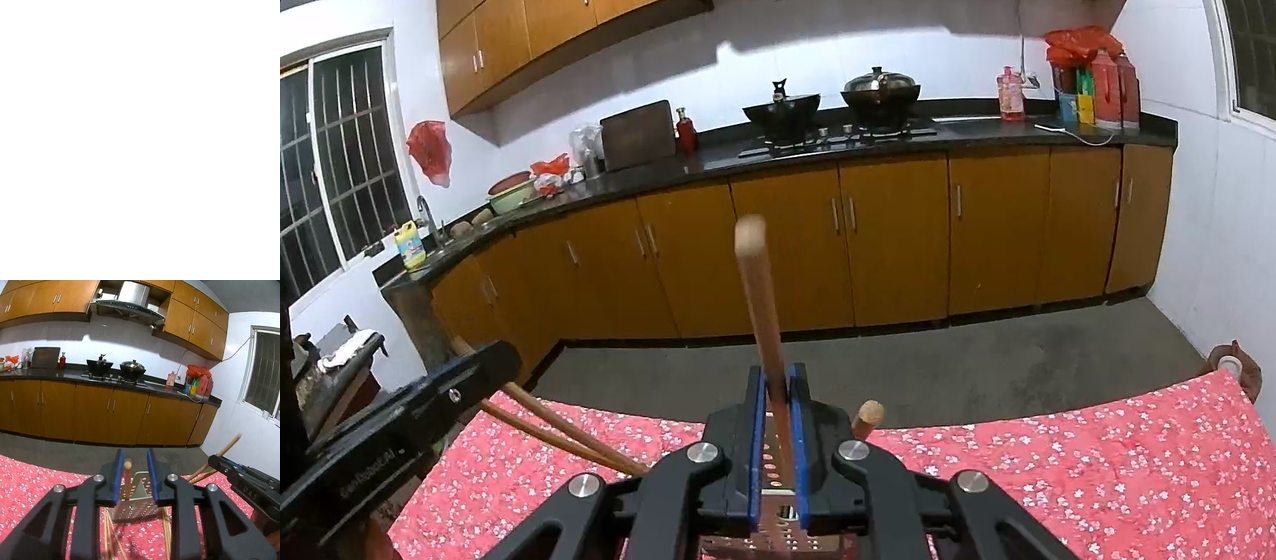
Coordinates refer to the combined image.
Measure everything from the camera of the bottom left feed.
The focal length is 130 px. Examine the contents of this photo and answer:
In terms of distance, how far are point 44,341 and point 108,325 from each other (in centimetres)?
91.9

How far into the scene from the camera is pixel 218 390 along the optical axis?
178.0 centimetres

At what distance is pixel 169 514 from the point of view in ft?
1.01

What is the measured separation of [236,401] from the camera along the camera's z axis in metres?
1.46

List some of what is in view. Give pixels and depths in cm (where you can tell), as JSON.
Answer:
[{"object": "perforated metal holder", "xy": [136, 506], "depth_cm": 22.2}, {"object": "upright chopstick", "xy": [127, 479]}]

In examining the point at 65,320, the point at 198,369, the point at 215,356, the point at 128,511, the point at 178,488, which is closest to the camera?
the point at 178,488

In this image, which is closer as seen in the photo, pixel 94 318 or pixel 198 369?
pixel 94 318

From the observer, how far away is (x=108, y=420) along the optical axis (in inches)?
53.85

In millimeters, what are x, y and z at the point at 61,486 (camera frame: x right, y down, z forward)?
(-48, 41, 64)

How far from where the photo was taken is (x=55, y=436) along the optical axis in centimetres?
126.3

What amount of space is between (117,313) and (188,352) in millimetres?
1240

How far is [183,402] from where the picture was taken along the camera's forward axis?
1536 mm

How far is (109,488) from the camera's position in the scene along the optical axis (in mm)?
72

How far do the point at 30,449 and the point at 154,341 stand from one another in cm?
208.0

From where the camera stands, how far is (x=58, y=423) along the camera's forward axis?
121.3cm

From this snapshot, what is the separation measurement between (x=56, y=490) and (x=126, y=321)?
1932 mm

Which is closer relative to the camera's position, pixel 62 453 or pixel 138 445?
pixel 62 453

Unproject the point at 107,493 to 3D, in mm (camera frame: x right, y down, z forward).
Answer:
(-19, 43, 68)
